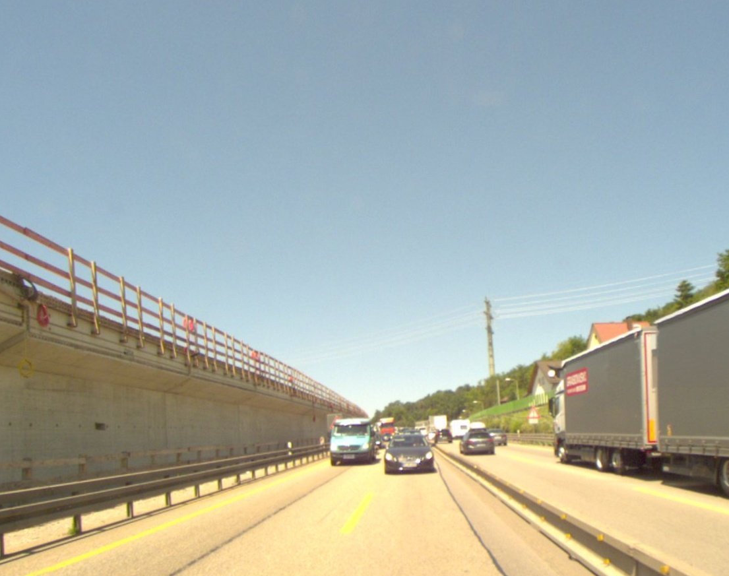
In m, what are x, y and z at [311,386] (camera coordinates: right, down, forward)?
(-4.39, 8.38, 50.22)

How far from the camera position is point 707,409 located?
1161cm

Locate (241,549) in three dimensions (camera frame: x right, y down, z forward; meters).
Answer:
(-1.84, 3.85, 8.42)

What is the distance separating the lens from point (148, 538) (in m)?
9.92

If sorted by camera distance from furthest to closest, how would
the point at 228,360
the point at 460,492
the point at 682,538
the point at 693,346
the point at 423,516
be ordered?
the point at 228,360 > the point at 460,492 > the point at 693,346 > the point at 423,516 > the point at 682,538

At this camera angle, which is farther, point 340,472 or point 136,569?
point 340,472

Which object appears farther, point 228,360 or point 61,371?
point 228,360

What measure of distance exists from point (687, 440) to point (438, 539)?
22.8ft

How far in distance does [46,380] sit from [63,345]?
1498 mm

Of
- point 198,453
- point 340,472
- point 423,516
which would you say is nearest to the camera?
point 423,516

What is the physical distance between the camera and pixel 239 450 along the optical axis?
3187 cm

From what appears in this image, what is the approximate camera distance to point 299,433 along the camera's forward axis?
49.3 metres

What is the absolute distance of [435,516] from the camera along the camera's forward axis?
1087cm

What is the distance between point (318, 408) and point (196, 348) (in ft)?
106

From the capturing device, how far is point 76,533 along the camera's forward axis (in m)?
9.99

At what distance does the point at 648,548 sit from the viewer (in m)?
7.29

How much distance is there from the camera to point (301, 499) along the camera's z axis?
47.9 ft

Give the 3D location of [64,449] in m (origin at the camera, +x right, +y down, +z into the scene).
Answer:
(-8.11, 4.41, 16.29)

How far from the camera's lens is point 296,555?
25.6 ft

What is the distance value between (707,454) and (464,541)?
6.31 meters

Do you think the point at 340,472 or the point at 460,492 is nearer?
the point at 460,492

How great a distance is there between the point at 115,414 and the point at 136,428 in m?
1.42

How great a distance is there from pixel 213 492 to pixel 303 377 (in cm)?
2957
